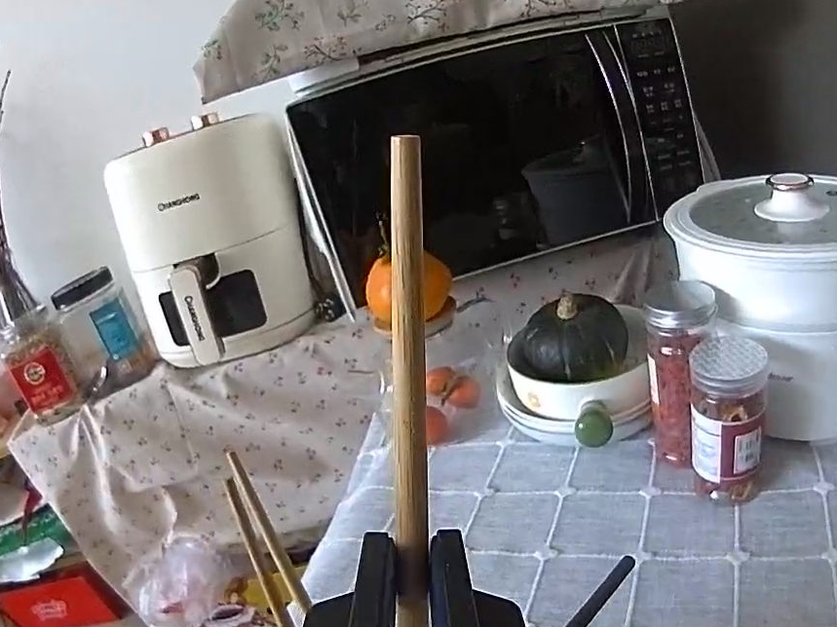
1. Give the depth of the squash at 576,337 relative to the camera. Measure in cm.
51.1
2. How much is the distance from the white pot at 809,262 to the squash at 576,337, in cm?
21.7
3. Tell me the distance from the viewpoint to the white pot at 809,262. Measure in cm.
34.2
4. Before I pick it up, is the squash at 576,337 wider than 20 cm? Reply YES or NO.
NO
